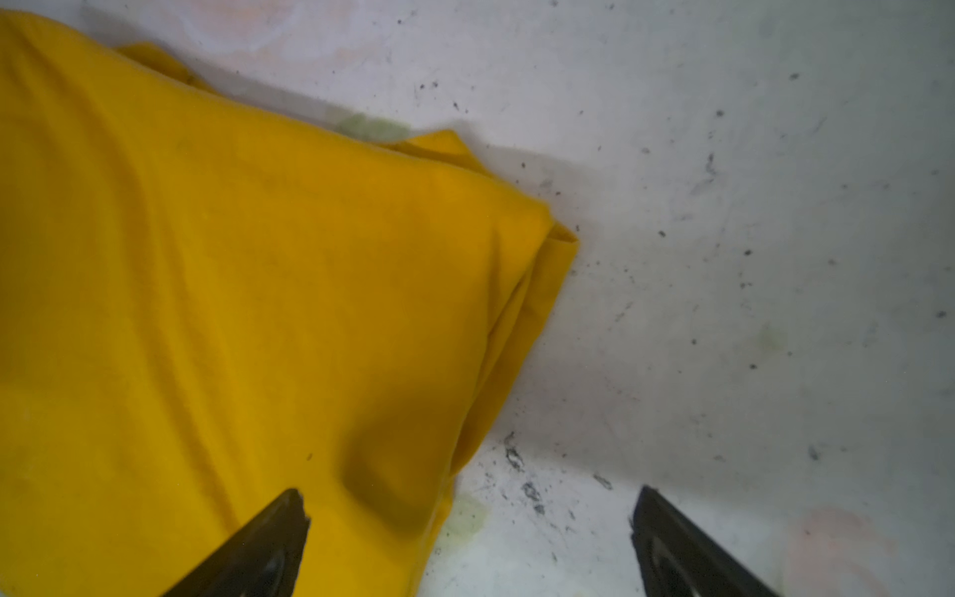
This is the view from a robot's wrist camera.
How far should you strafe to line up with the yellow cloth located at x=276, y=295? Answer: Left: 64 millimetres.
Still short of the yellow cloth after the jaws advance 18 millimetres straight ahead? Answer: Yes.
